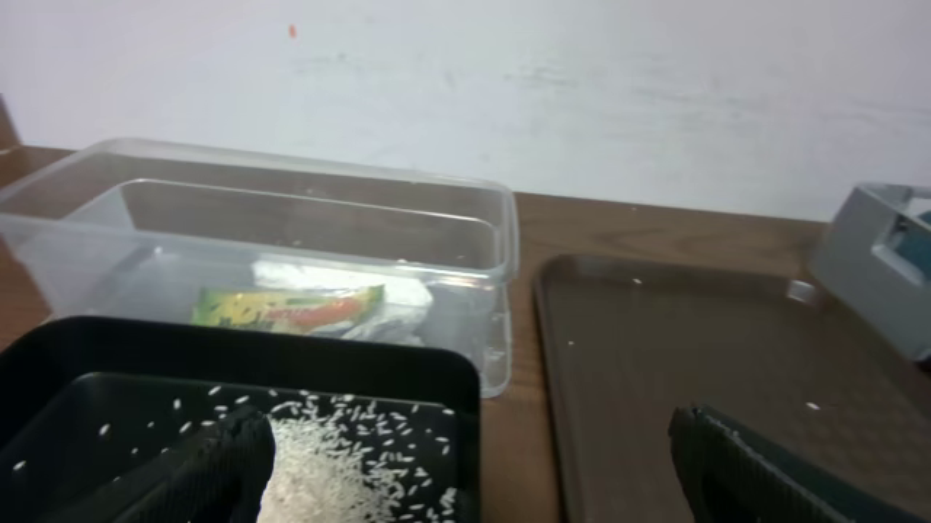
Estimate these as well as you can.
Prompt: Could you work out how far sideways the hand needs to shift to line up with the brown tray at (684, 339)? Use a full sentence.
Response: The lateral shift required before the jaws line up with the brown tray at (684, 339) is 18.2 cm right.

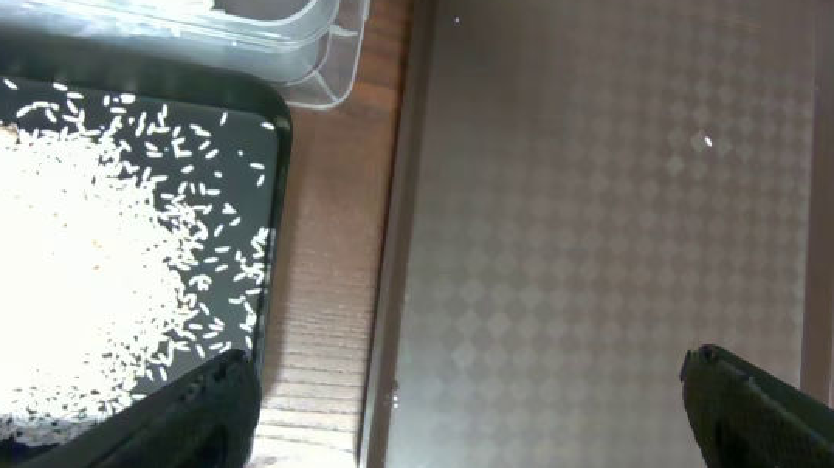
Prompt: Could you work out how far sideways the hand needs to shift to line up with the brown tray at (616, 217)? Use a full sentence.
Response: The lateral shift required before the jaws line up with the brown tray at (616, 217) is 9.1 cm right.

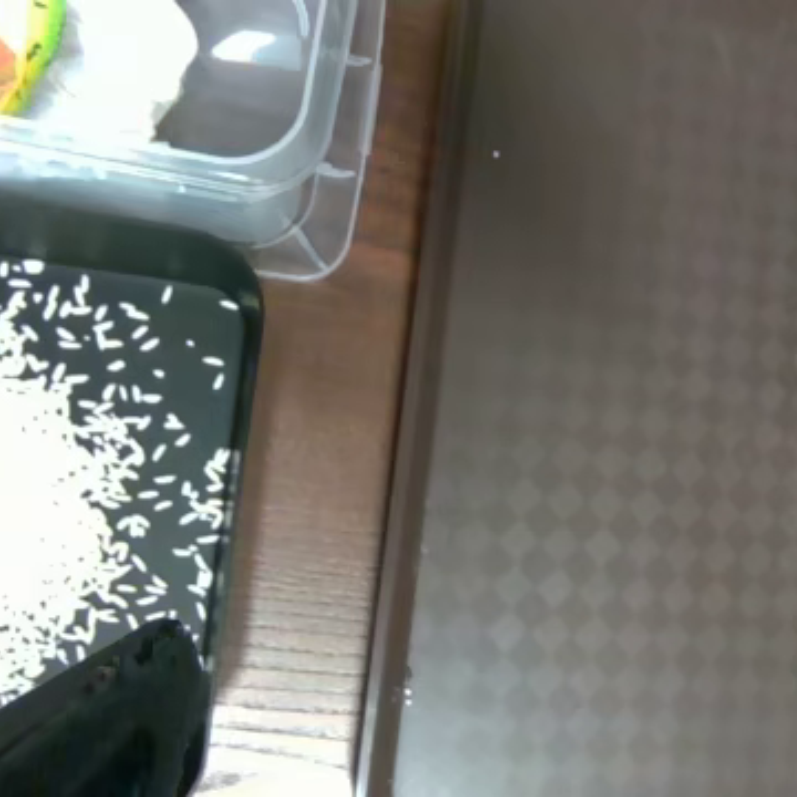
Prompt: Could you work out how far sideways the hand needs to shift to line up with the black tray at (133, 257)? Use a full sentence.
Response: The lateral shift required before the jaws line up with the black tray at (133, 257) is 12.7 cm left.

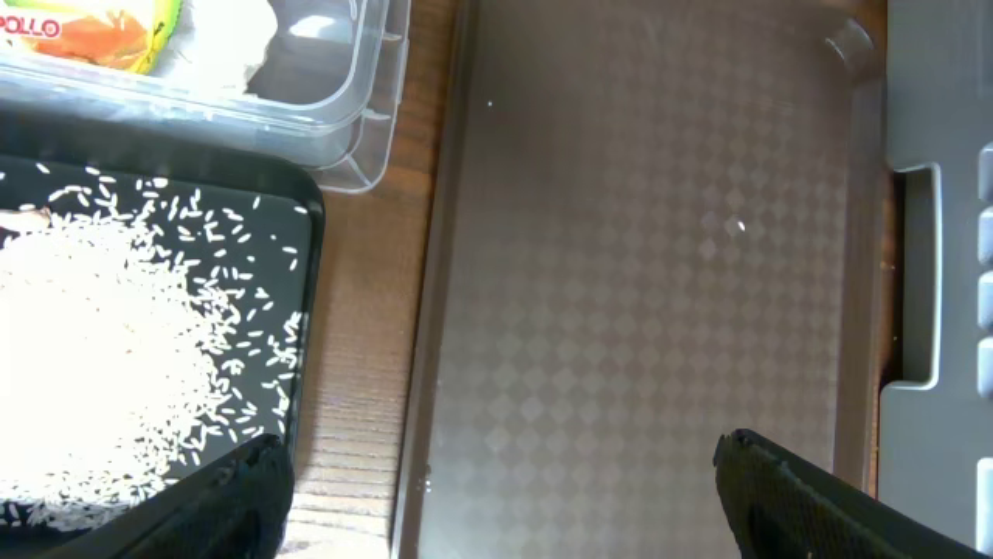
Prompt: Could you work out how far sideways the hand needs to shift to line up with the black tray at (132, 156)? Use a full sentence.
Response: The lateral shift required before the jaws line up with the black tray at (132, 156) is 17.4 cm left.

